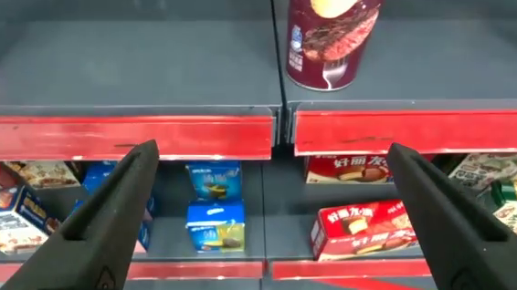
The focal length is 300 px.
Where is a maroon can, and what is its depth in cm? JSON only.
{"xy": [332, 20], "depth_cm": 21.6}
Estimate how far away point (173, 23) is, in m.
0.328
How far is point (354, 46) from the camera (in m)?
0.235
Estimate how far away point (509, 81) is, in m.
0.269
